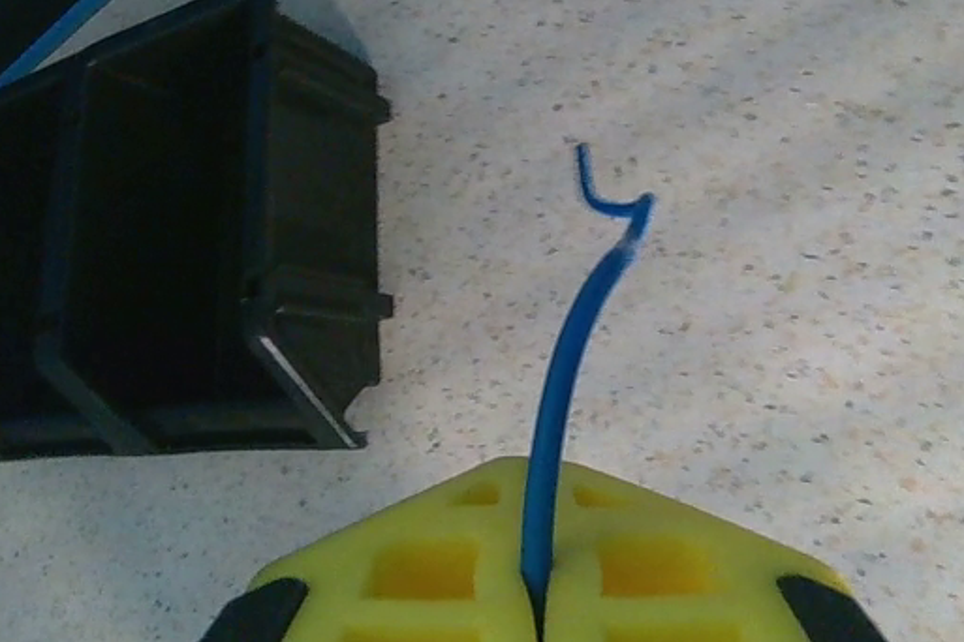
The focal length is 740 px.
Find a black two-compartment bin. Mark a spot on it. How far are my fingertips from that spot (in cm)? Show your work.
Where the fingertips would meet: pixel (541, 498), depth: about 9.3 cm
Black two-compartment bin: pixel (155, 209), depth: about 34.1 cm
Ahead = object depth - fingertip depth = 34.1 - 9.3 = 24.8 cm
Right of the fingertips: about -17.6 cm
Down from the fingertips: about -4.2 cm
Distance = sqrt(ahead^2 + right^2 + down^2) = sqrt(24.8^2 + (-17.6)^2 + (-4.2)^2) = 30.7 cm
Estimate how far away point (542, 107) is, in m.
0.303
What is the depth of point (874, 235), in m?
0.236
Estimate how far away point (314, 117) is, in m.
0.294
